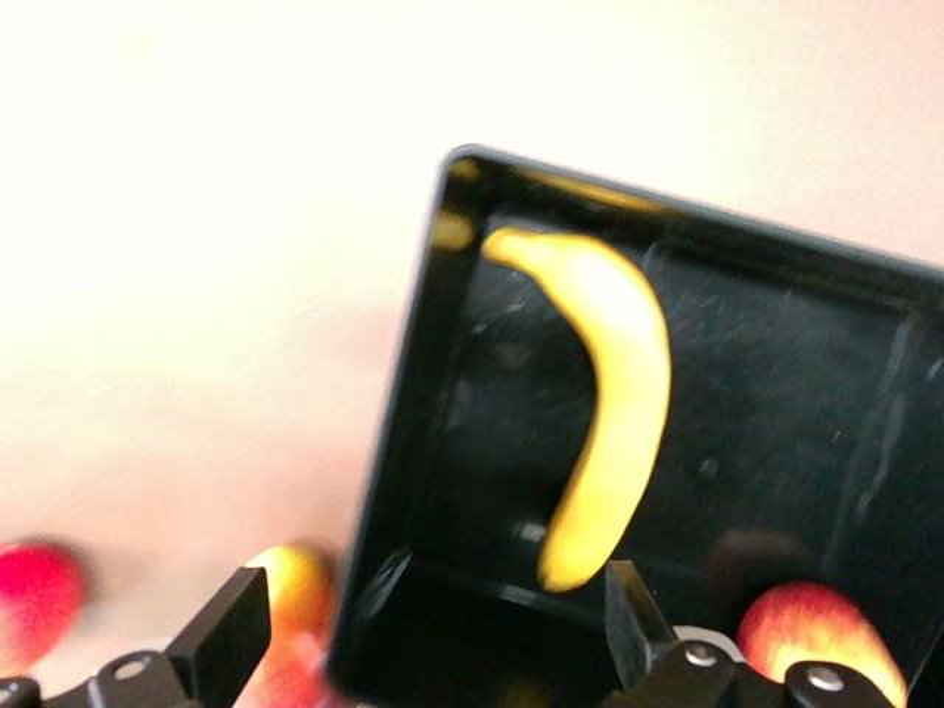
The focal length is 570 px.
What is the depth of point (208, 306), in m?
0.327
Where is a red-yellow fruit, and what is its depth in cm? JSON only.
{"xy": [297, 592], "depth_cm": 31.7}
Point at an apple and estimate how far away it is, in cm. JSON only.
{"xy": [819, 642], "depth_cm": 26.9}
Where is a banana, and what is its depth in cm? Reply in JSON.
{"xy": [612, 400], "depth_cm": 27.5}
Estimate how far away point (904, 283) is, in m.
0.217
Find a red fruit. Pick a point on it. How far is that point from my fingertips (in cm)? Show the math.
Where the fingertips would meet: pixel (440, 576), depth ≈ 16.4 cm
Red fruit: pixel (30, 598), depth ≈ 33.6 cm
Ahead = object depth - fingertip depth = 33.6 - 16.4 = 17.2 cm
Right of the fingertips ≈ -25.4 cm
Down from the fingertips ≈ 7.8 cm
Total distance = √(ahead² + right² + down²) = √(17.2² + (-25.4)² + 7.8²) = 31.7 cm
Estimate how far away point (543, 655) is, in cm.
30.6
